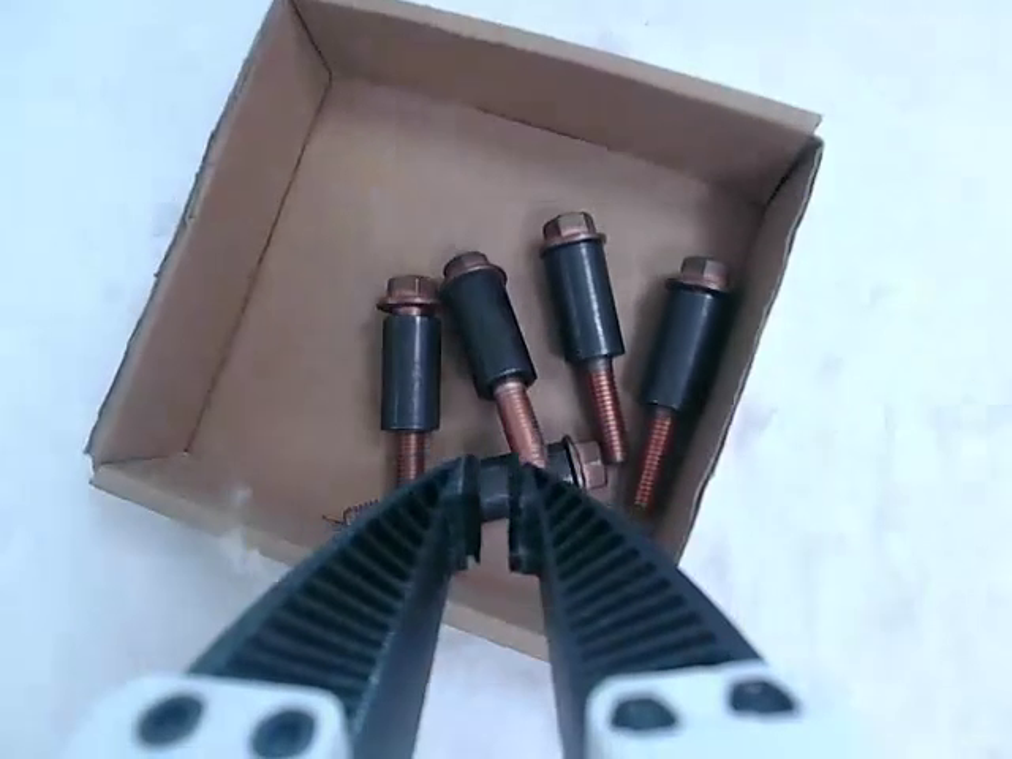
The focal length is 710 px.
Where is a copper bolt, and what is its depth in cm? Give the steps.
Position in the image: (661, 418)
Endpoints: (641, 513), (665, 408)
Span in the image = sqrt((665 - 641)^2 + (513 - 408)^2) = 108 px
Actual span: about 3.1 cm
Depth = focal length * actual span / span in the image = 710 * 3.1 / 108 = 20.4 cm
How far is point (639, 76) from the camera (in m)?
0.184
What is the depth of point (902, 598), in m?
0.204
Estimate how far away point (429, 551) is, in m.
0.109
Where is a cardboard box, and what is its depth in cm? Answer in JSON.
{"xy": [391, 138], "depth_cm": 23.5}
